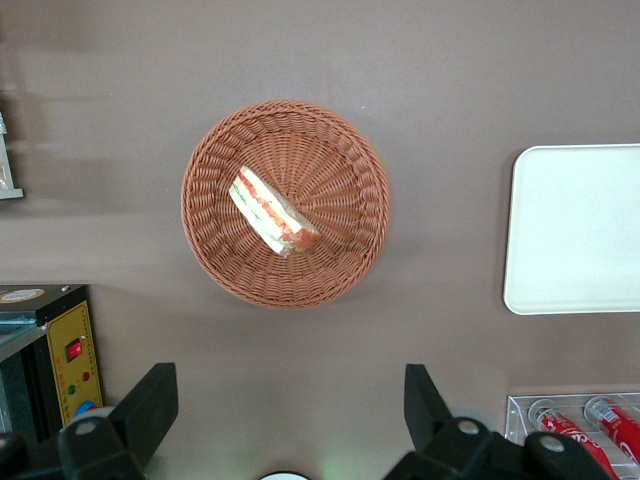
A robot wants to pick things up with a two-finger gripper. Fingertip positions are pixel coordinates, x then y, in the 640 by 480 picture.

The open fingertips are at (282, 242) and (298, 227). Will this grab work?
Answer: No

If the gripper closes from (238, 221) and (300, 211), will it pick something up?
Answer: No

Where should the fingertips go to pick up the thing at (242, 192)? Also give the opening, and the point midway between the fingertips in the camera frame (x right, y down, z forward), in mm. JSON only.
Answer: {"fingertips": [[252, 242], [286, 190]], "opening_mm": 83, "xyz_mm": [-70, -37, 505]}

